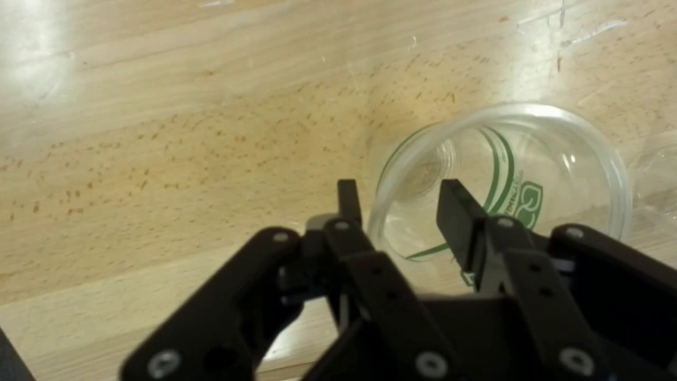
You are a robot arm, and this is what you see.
Less than 48 cm from the camera: is that where point (446,159) is?
yes
point (299,160) or point (223,305) nearer to camera
point (223,305)
Point (302,282) vs point (191,125): is the first one nearer the camera?
yes
Tell me the distance from the camera to point (636,232). I need it in centimetres. No need to be exact.
27 cm
What's the as-the-crow-flies distance from point (299,160) to point (223,305) (centimetres)? No need to be exact.
15 cm
What depth would a depth sensor at the camera report for point (225,166) (centimetres)? No need to be exact.
23 cm
Point (446,159) to point (191,125), how far (centimetres)? No need to be exact.
15 cm
